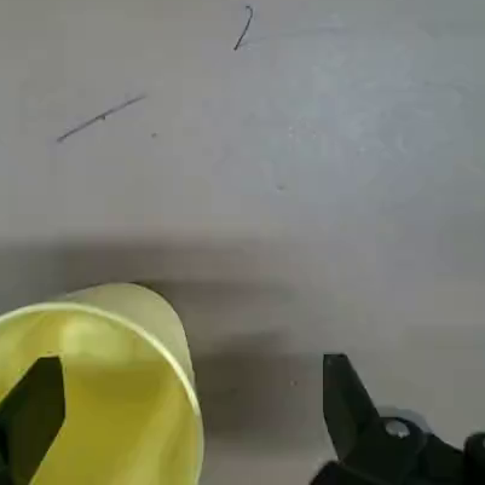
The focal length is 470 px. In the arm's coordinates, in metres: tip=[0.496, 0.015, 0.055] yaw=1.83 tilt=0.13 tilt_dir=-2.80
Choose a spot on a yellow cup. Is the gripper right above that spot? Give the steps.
Yellow cup: pixel (131, 431)
Where the gripper would land: (197, 360)
Error right in the picture ~ -0.027 m
Error up in the picture ~ -0.034 m
Picture right, in the arm's axes = (cos(yaw), sin(yaw)) = (cos(1.83), sin(1.83)) = (-0.256, 0.967)
Picture up, in the arm's axes = (-sin(yaw), cos(yaw)) = (-0.967, -0.256)
Move = error right * picture right + error up * picture up = -0.027 * (-0.256, 0.967) + (-0.034) * (-0.967, -0.256) = (0.040, -0.017) m
Goal = tip + move = (0.496, 0.015) + (0.040, -0.017) = (0.536, -0.002) m
Length of the move = sqrt(0.040**2 + (-0.017)**2) = 0.043 m
Lined up (within 0.02 m)? 0.043 >= 0.02, so no
